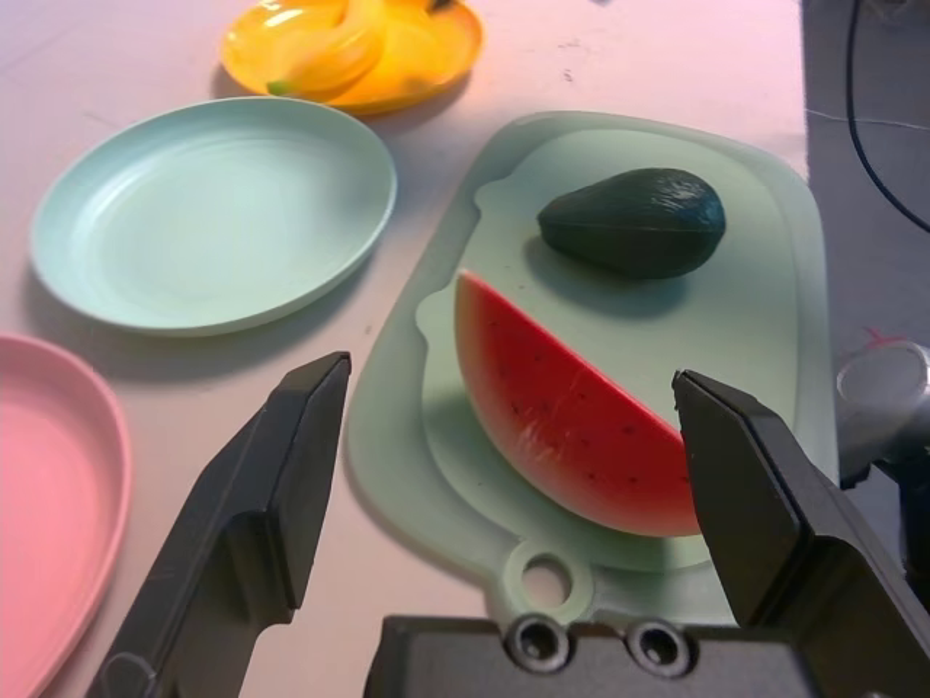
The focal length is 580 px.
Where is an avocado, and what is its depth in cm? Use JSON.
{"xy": [644, 224], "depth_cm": 25.8}
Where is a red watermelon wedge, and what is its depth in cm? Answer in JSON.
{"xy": [567, 428], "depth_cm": 19.4}
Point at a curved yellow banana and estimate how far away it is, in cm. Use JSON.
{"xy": [343, 51], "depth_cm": 39.0}
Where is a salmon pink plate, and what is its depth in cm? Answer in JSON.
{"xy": [66, 466], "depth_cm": 23.5}
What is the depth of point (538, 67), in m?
0.423
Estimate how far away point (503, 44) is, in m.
0.444
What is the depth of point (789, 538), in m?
0.080
